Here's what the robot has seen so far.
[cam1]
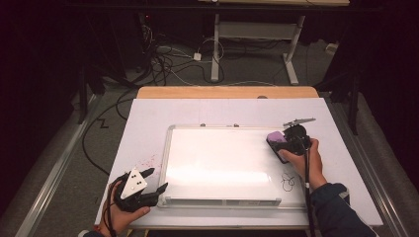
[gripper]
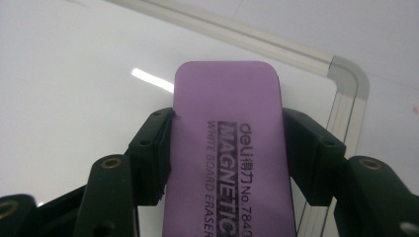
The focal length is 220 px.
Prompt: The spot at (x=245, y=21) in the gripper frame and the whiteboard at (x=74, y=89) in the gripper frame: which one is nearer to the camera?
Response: the whiteboard at (x=74, y=89) in the gripper frame

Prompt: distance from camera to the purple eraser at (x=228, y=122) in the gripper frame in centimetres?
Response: approx. 9.2 cm

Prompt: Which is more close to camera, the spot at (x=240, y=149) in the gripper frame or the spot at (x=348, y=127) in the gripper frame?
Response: the spot at (x=240, y=149) in the gripper frame

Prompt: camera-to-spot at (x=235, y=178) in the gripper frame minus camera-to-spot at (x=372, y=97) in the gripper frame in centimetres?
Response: approx. -5.6 cm

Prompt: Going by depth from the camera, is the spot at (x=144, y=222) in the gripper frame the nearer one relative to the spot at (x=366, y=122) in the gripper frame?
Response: yes

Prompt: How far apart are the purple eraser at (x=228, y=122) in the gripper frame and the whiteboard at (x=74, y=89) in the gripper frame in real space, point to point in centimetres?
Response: approx. 10.6 cm

